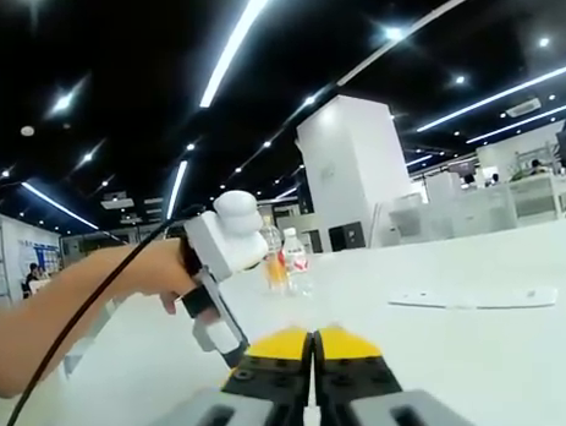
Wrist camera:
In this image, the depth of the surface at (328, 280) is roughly 0.8 m.
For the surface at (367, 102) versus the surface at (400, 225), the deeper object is the surface at (367, 102).
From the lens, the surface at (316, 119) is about 3.5 m away.
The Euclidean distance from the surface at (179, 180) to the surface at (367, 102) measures 3.9 m.
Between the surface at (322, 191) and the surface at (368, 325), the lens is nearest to the surface at (368, 325).
